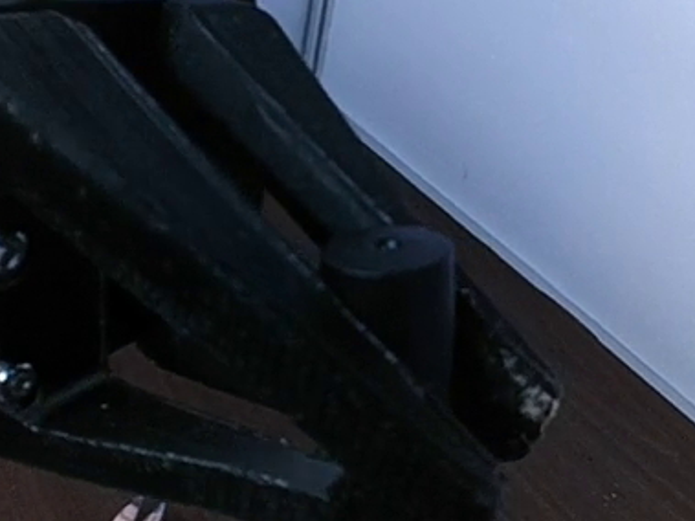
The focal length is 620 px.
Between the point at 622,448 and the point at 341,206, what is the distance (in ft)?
1.804

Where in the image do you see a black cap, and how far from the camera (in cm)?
(393, 281), 6.2 cm

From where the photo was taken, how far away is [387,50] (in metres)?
0.772

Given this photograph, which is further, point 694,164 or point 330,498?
point 694,164

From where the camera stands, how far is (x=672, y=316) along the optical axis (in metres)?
0.583

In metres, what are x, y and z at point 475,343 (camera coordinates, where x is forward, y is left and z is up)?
(0.072, -0.015, -0.010)

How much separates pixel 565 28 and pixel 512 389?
1.938ft

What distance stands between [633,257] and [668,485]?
0.771 ft

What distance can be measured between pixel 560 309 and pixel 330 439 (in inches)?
24.97

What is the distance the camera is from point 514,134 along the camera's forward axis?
2.185 feet

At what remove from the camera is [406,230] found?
0.071m

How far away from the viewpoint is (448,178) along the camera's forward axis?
765 mm

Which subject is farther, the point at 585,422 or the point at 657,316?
the point at 657,316

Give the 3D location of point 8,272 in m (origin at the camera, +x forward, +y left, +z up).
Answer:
(0.067, 0.040, -0.002)

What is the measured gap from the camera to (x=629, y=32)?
0.517 m

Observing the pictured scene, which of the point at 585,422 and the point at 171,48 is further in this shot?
the point at 585,422

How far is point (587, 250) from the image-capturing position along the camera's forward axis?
64.0 cm

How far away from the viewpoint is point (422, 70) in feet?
2.422

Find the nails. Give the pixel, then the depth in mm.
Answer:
(134, 509), 401 mm
